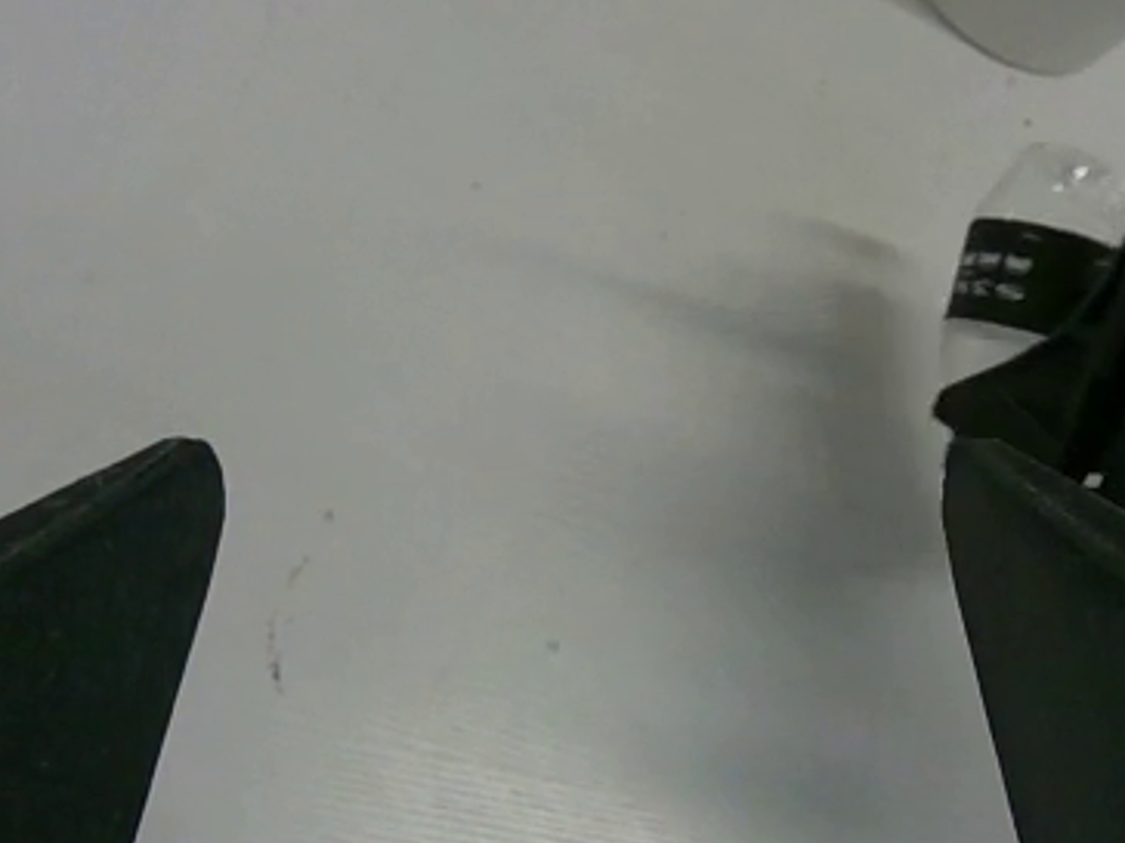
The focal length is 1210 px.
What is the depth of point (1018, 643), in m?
0.12
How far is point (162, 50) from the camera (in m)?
0.47
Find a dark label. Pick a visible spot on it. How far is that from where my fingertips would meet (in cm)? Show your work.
Where the fingertips would meet: pixel (578, 465), depth ≈ 14.9 cm
Dark label: pixel (1027, 276), depth ≈ 42.1 cm
Ahead = object depth - fingertip depth = 42.1 - 14.9 = 27.2 cm
Right of the fingertips ≈ 14.6 cm
Down from the fingertips ≈ -3.6 cm
Straight-line distance = √(ahead² + right² + down²) = √(27.2² + 14.6² + (-3.6)²) = 31.1 cm
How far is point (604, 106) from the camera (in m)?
0.54
